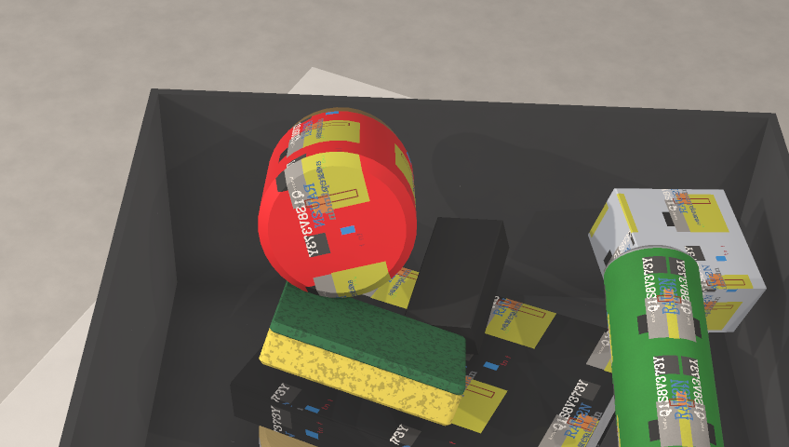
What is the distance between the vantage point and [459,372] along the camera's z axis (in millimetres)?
726

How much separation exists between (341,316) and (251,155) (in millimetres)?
178

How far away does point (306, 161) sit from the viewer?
725 mm

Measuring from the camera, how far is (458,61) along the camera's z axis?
252.7 centimetres

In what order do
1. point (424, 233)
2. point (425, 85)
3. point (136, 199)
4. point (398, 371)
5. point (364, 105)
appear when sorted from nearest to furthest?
point (398, 371) → point (136, 199) → point (364, 105) → point (424, 233) → point (425, 85)

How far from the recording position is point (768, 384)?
2.726 feet

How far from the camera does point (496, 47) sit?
2566mm

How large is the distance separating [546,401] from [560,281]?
199 millimetres

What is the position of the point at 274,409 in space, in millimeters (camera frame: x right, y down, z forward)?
(-70, 108, 776)

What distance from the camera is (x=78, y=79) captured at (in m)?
2.440

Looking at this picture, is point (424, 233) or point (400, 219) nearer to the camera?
point (400, 219)

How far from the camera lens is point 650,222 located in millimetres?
806

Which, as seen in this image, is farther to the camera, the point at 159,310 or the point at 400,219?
the point at 159,310

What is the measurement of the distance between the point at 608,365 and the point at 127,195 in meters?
0.298

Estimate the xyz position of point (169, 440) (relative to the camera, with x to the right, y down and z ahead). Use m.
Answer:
(-0.143, 0.139, 0.850)

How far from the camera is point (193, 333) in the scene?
3.020 ft

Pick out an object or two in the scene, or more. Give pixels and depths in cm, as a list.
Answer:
- box [461,277]: 79.7 cm
- jar [339,204]: 73.1 cm

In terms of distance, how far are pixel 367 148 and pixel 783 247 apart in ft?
0.874
